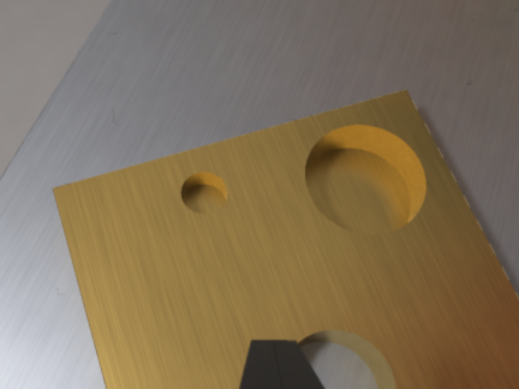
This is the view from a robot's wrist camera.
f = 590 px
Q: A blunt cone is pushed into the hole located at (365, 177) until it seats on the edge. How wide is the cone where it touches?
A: 5.2 centimeters
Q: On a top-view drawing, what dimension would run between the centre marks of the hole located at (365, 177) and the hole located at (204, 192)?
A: 6.9 centimeters
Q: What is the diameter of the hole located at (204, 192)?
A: 1.9 centimeters
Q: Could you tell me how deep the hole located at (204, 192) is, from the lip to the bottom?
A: 1.2 centimeters
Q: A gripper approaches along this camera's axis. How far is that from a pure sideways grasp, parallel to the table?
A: 64°
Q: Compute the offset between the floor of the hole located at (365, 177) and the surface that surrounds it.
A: 2.0 centimeters
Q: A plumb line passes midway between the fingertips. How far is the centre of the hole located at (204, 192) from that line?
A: 8.8 centimeters
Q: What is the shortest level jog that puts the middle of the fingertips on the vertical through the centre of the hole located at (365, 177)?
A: 11.0 centimeters
